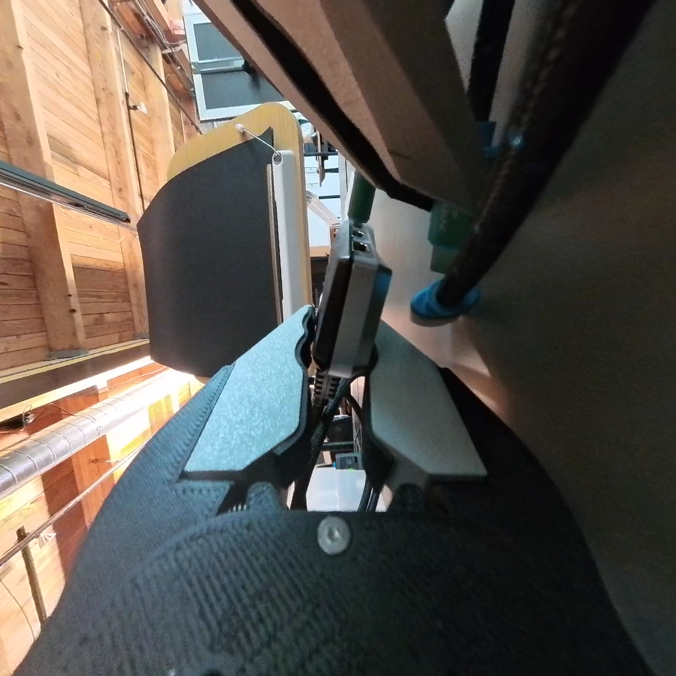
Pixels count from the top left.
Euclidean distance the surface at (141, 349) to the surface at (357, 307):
360 cm
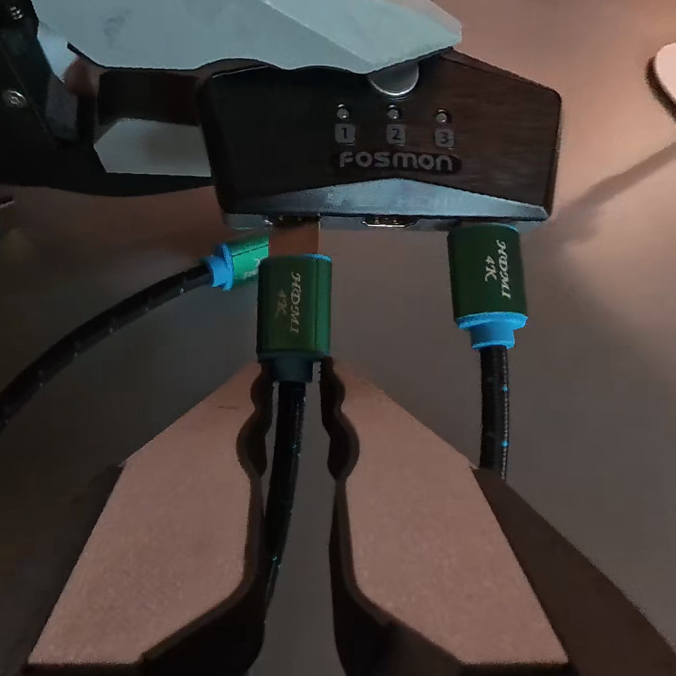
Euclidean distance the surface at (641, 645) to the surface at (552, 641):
1 cm
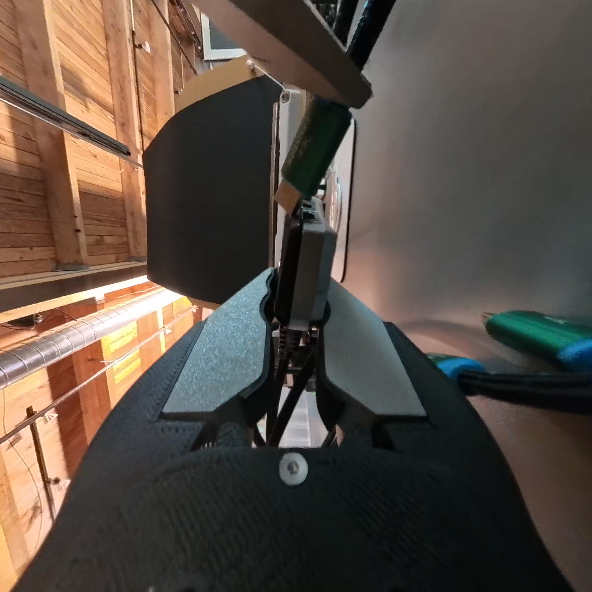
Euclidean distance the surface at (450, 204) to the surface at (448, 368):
8 cm
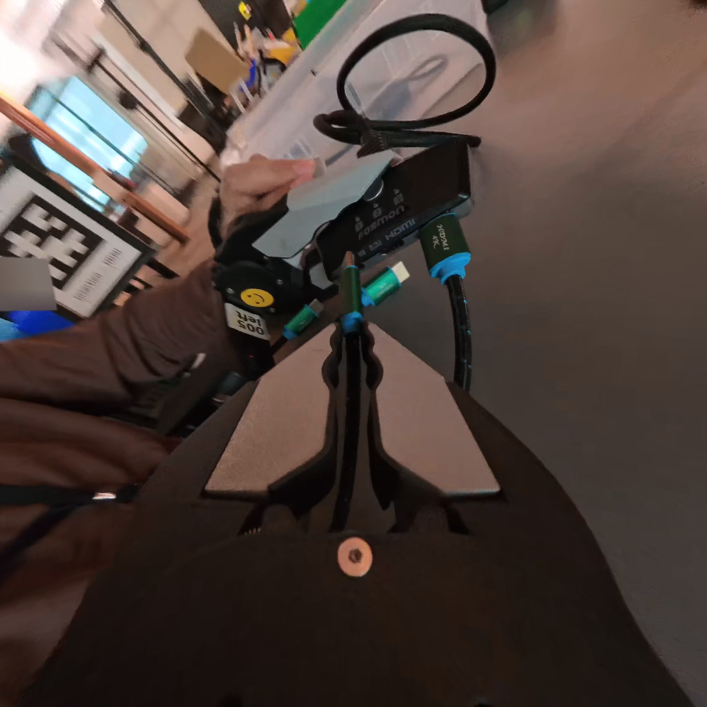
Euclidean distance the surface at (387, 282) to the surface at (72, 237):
83 cm
